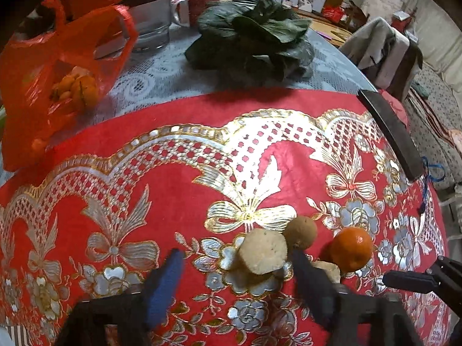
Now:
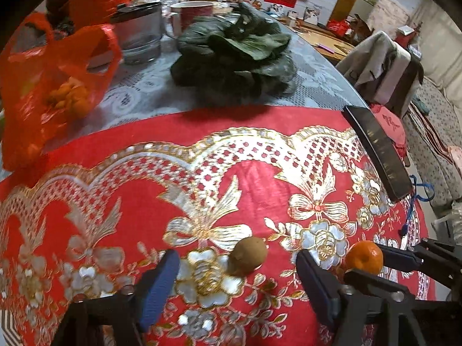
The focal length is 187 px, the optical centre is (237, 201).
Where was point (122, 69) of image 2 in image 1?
[129, 57]
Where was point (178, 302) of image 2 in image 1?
[226, 294]
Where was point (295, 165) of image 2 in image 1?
[326, 145]
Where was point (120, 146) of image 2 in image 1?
[141, 131]
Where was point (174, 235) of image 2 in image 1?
[216, 221]
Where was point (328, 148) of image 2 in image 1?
[351, 130]
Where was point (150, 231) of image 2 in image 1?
[188, 219]
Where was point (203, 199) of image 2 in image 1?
[244, 181]
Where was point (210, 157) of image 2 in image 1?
[244, 138]
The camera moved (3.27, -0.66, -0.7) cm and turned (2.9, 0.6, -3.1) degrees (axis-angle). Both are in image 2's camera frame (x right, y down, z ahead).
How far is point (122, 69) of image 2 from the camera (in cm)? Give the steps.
In image 1: (129, 57)
Lens distortion: too large to triangulate
Estimated depth ≈ 22.0 cm
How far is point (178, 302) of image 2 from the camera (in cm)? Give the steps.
In image 1: (226, 294)
Lens distortion: too large to triangulate
Estimated depth ≈ 12.3 cm
